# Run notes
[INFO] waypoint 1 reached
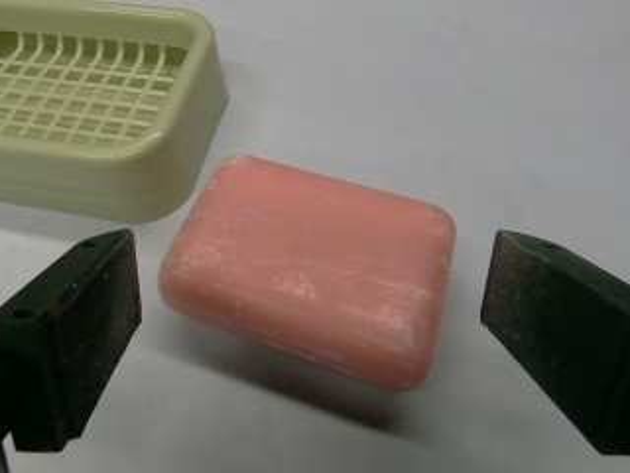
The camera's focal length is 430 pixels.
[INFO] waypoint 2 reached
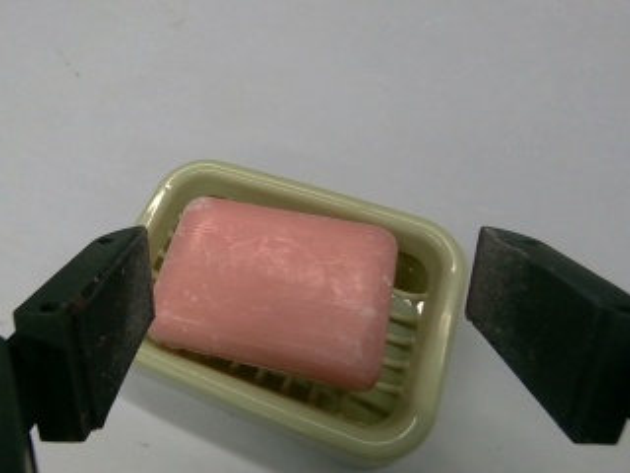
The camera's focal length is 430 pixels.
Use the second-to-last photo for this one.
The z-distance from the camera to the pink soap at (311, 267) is 11 centimetres.
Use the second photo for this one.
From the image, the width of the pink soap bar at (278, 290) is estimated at 5 centimetres.
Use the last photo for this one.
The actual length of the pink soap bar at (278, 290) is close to 7 centimetres.
